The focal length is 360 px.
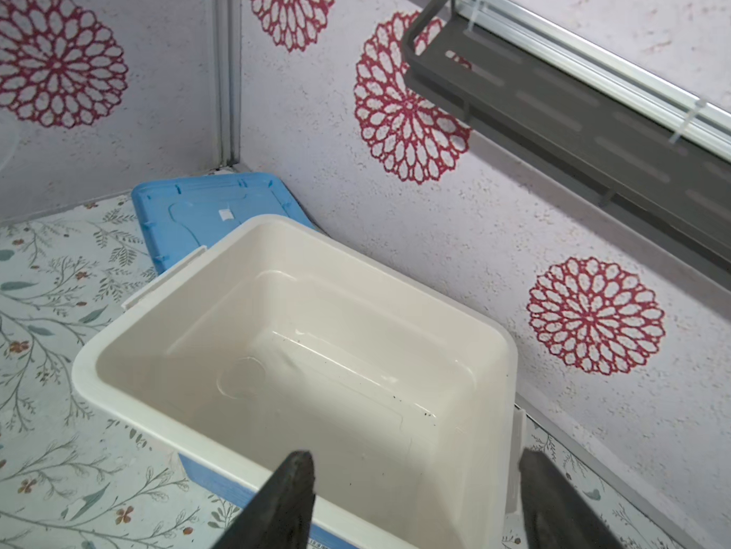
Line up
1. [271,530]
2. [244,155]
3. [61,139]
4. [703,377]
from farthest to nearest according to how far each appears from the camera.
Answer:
[244,155], [61,139], [703,377], [271,530]

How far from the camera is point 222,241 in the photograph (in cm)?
38.4

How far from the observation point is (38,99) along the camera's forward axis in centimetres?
57.0

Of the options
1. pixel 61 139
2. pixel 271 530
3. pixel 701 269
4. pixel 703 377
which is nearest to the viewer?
pixel 271 530

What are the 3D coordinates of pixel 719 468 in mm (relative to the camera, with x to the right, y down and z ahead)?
(464, 239, 404)

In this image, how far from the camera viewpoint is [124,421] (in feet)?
0.86

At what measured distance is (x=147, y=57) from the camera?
2.062 feet

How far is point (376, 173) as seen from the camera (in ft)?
1.95

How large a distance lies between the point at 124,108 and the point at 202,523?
604 mm

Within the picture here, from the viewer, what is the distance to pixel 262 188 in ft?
2.42

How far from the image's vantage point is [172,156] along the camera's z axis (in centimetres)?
75.6

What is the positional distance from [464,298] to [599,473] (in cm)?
31.6

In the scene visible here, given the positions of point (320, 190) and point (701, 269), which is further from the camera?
point (320, 190)

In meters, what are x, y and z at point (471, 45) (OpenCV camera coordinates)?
(0.117, -0.232, 0.368)

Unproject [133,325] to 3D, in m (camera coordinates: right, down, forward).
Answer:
(-0.176, 0.036, 0.305)

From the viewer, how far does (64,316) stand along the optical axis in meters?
0.49

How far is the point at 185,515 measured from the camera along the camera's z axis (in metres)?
0.38

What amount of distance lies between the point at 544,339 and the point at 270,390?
393 millimetres

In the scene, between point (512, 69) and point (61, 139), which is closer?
point (512, 69)

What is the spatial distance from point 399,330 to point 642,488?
441mm

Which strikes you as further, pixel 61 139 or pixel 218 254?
pixel 61 139

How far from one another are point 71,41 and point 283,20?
288 mm

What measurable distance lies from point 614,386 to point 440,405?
252mm
